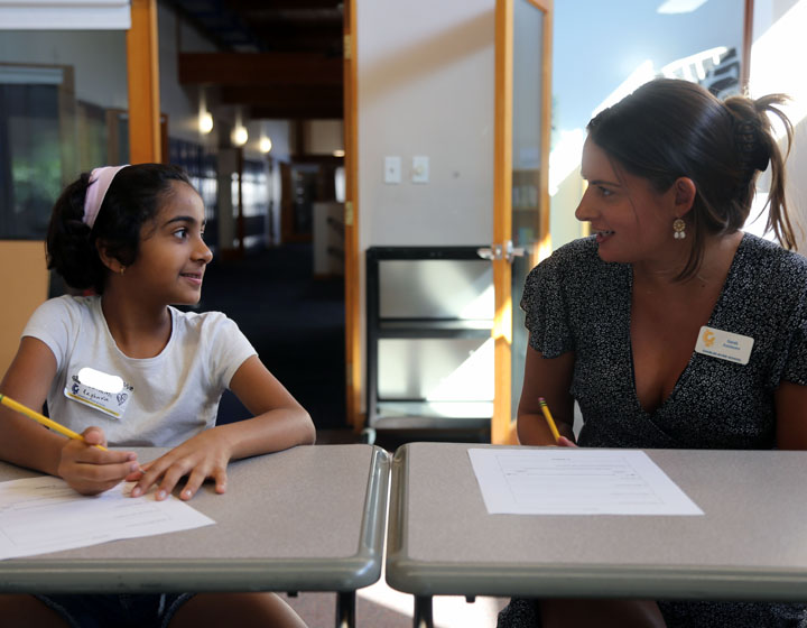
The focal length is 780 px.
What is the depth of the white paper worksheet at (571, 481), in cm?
103.8
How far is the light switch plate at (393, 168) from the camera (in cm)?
386.1
